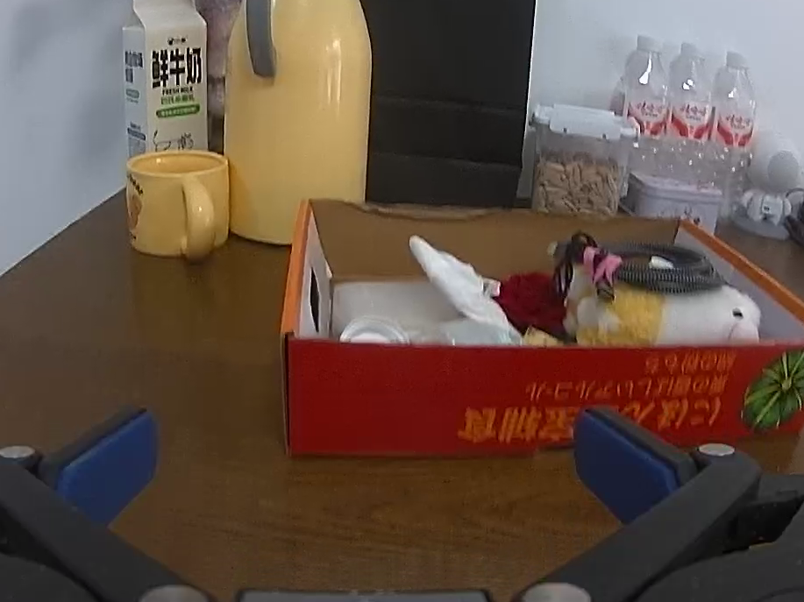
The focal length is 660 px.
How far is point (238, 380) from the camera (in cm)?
39.0
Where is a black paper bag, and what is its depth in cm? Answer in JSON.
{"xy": [447, 60], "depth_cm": 68.0}
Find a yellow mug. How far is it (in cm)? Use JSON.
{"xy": [180, 201], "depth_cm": 54.2}
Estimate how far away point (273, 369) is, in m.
0.403
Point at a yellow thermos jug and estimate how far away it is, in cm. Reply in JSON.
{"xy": [298, 87], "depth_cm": 55.7}
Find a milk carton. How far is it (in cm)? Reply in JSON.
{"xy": [164, 87], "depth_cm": 64.1}
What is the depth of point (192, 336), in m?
0.437
